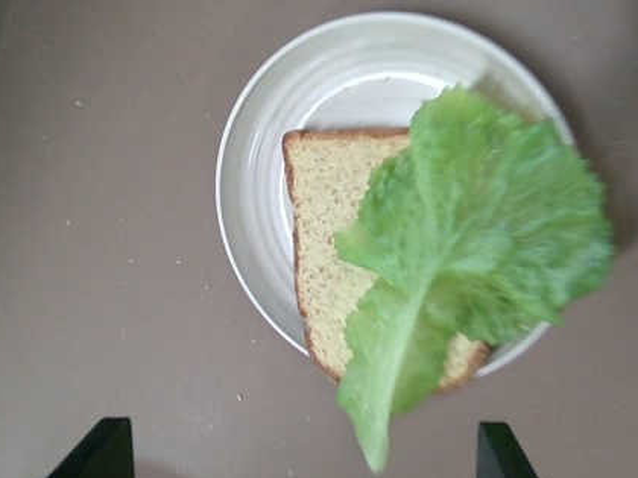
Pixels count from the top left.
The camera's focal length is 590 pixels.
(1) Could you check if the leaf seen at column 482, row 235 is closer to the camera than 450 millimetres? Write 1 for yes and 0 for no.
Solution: 1
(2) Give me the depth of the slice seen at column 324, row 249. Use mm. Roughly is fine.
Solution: 318 millimetres
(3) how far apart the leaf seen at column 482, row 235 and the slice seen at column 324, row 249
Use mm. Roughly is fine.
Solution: 91 millimetres
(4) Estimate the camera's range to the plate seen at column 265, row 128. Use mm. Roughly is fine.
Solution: 331 millimetres
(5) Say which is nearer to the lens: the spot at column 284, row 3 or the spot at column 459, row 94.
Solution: the spot at column 459, row 94
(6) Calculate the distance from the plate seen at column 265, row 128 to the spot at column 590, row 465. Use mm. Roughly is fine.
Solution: 263 millimetres
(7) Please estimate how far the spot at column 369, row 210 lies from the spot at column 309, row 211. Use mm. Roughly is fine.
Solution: 45 millimetres
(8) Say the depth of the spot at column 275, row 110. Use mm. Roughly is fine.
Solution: 326 millimetres
